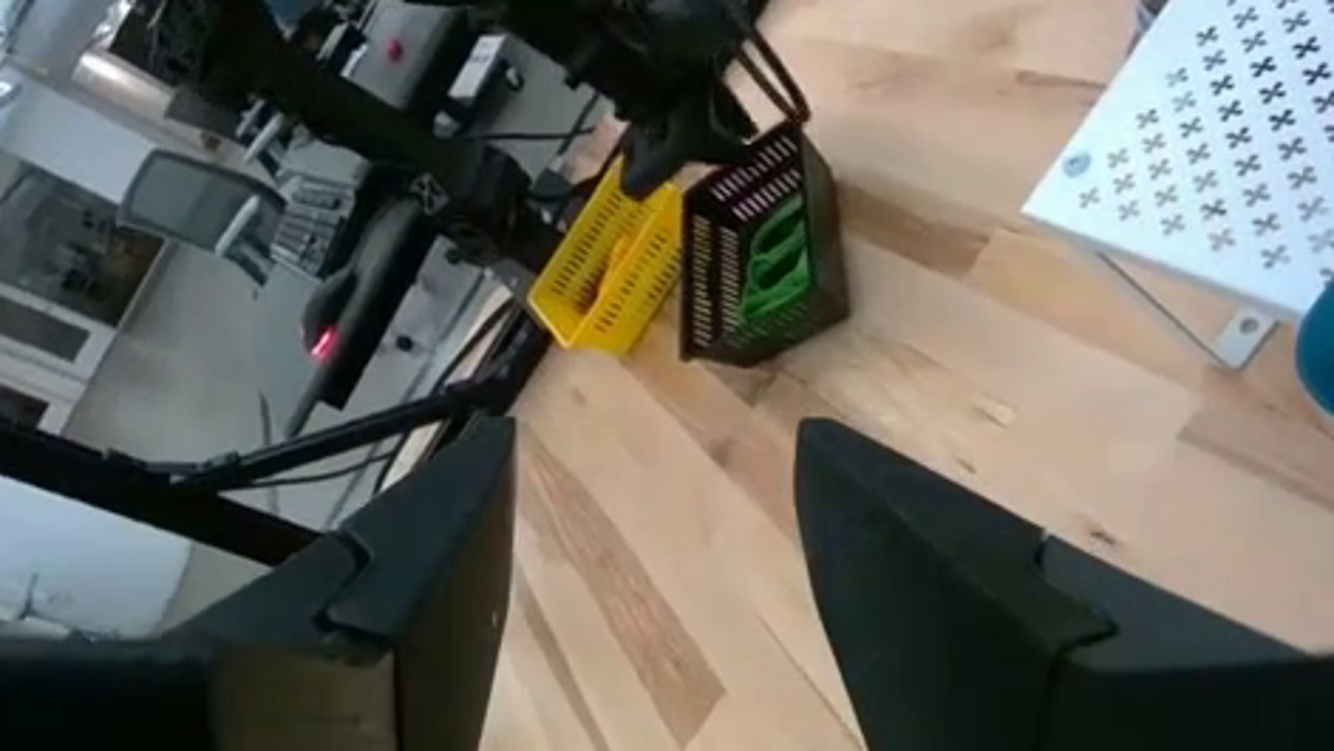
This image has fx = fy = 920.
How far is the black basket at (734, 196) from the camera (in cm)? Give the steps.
Real span: about 15.7 cm
Edge pixels: (764, 134), (764, 361)
Span in pixels = 361 - 134 = 227 px
Distance = focal length * real span / span in pixels = 920 * 15.7 / 227 = 63.6 cm
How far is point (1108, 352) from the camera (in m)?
0.43
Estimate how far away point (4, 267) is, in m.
4.69
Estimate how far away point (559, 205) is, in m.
0.93
